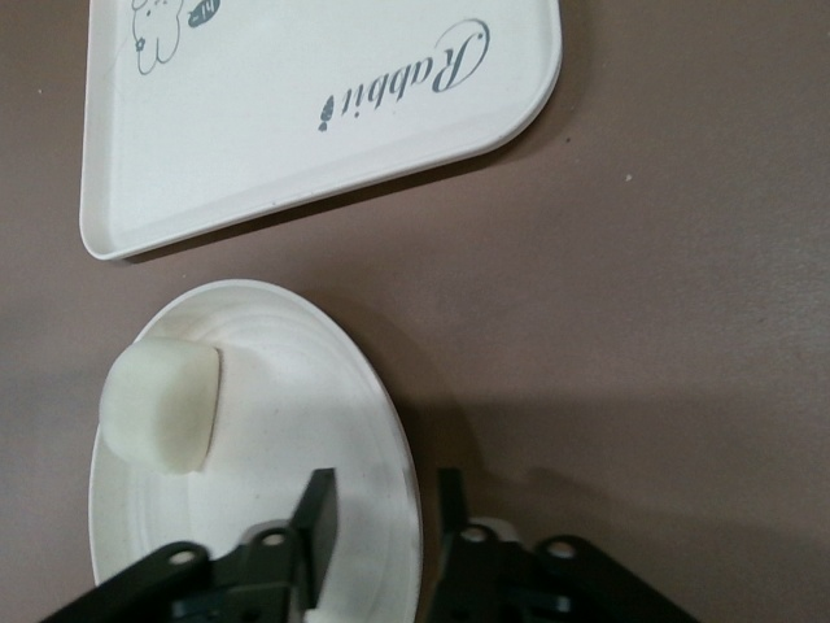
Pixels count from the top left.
how do i move the hand so it points straight at the bun, left/right and up/down
Reply in plain English.
Just 10.1 centimeters to the left and 1.6 centimeters up.
how much do we shift the wrist sideways to center the fingers on the plate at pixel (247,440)
Reply in plain English.
From here, 6.5 centimeters to the left.
How far does the hand need to go straight ahead to be even with the bun? Reply in plain English.
Still 5.4 centimeters.
